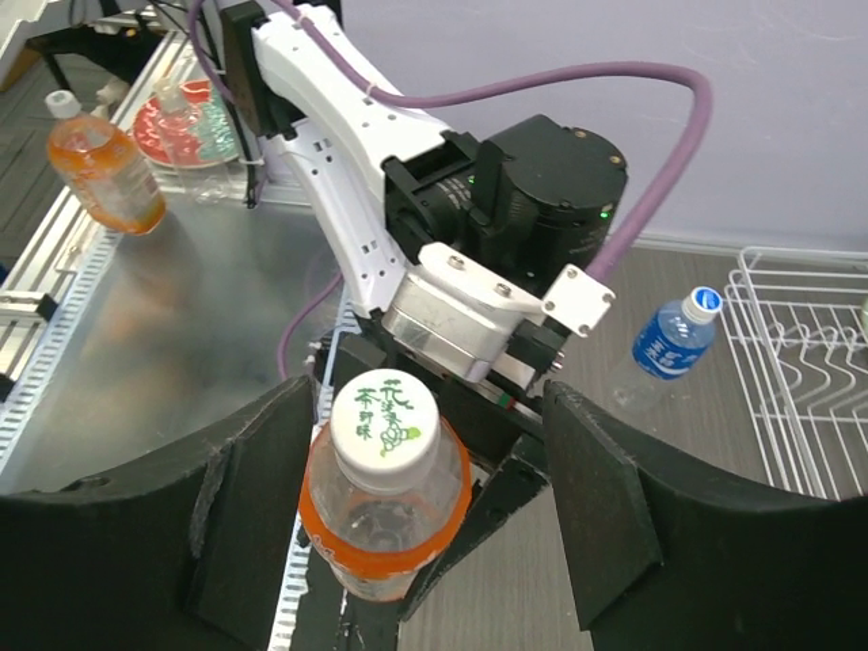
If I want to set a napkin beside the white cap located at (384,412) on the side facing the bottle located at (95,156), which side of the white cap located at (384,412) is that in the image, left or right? left
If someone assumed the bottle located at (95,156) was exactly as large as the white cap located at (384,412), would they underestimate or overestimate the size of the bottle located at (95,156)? underestimate
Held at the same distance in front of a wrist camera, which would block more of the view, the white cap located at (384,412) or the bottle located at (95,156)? the bottle
